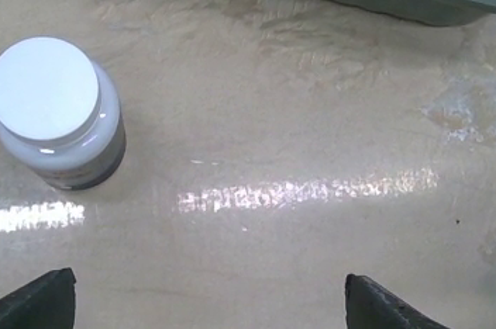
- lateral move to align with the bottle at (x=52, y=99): 2.3 in to the left
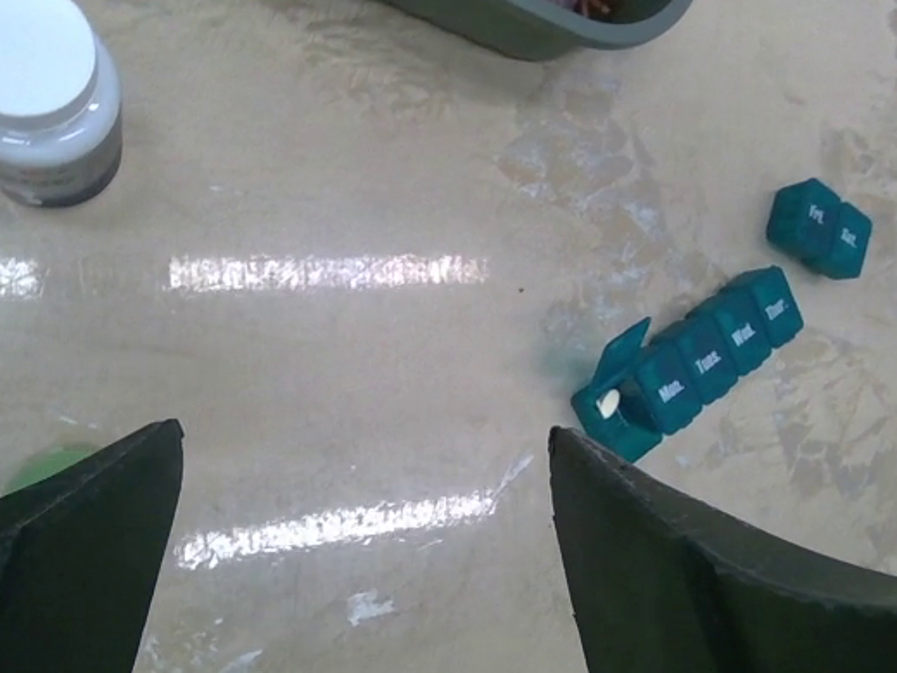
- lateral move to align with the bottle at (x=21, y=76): 3.5 in to the left
